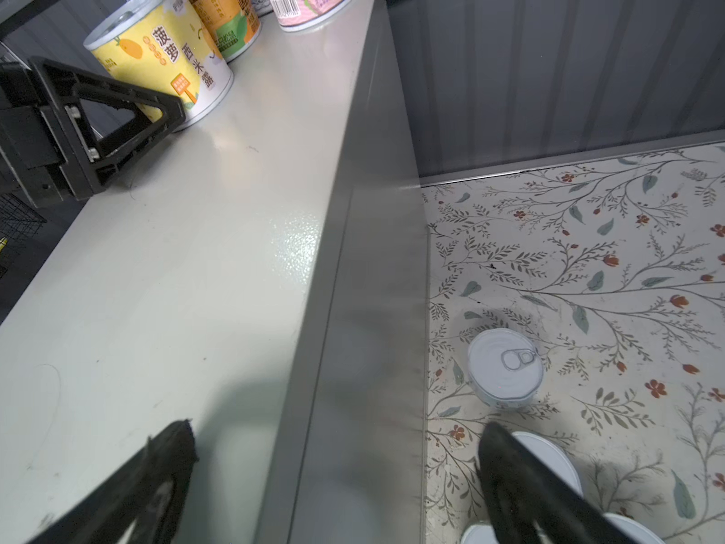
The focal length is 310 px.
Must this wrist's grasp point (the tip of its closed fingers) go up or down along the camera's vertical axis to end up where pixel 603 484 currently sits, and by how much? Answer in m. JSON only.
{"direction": "down", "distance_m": 0.149}

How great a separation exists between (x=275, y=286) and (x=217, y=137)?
0.133 m

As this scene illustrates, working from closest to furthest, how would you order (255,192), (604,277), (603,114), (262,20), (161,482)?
(161,482) → (255,192) → (262,20) → (604,277) → (603,114)

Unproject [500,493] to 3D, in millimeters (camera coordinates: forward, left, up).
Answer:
(88, -37, -57)

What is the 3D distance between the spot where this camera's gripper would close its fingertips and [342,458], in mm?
44

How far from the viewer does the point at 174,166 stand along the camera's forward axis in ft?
0.635

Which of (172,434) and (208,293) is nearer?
(172,434)

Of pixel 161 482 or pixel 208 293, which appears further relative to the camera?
pixel 208 293

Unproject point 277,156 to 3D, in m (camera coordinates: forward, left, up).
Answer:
(0.161, 0.047, 0.059)

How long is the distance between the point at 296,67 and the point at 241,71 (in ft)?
0.206

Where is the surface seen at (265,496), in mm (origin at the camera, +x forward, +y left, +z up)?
(83, 27, -58)

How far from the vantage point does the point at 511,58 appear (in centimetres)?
43.9

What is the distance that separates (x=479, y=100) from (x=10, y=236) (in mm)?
749

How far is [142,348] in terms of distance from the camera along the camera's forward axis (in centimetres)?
12.3

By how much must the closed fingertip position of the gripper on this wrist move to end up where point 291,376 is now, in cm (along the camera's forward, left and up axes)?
(0.2, 1.4, 1.7)

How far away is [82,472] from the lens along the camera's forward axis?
10.2 centimetres

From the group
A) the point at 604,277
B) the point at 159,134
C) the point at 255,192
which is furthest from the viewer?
the point at 604,277

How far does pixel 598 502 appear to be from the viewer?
0.326 m

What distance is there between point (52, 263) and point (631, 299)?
0.577 metres

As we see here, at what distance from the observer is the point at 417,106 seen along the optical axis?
50.9 cm

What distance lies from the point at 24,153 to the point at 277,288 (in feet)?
0.513

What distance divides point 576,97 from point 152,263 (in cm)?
58.5

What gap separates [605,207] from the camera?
47.1cm

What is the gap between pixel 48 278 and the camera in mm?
177

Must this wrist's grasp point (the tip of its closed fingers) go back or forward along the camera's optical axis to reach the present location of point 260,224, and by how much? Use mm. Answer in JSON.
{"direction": "forward", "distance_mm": 43}

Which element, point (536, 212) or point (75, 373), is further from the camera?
point (536, 212)

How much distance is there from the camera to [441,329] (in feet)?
1.485
